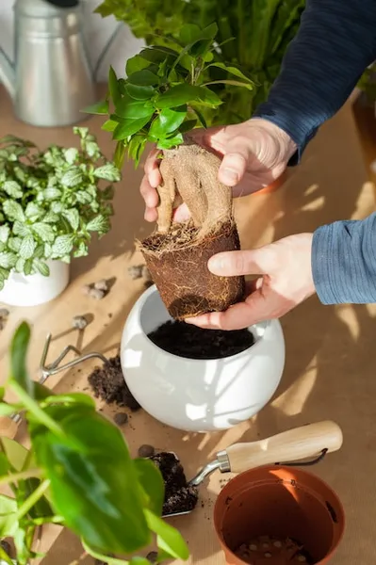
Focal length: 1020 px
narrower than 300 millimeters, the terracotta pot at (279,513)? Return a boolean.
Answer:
true
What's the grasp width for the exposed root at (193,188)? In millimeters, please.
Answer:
The width of the exposed root at (193,188) is 65 millimeters.
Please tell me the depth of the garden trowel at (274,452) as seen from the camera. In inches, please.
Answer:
Seen from the camera, the garden trowel at (274,452) lies at a depth of 40.1 inches.
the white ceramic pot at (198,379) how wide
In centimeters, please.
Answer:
The real-world width of the white ceramic pot at (198,379) is close to 16.7 centimeters.
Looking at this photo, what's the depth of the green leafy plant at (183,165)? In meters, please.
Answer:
In camera coordinates, the green leafy plant at (183,165) has a depth of 1.060 meters.
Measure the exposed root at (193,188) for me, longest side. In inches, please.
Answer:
The estimated length of the exposed root at (193,188) is 3.8 inches.
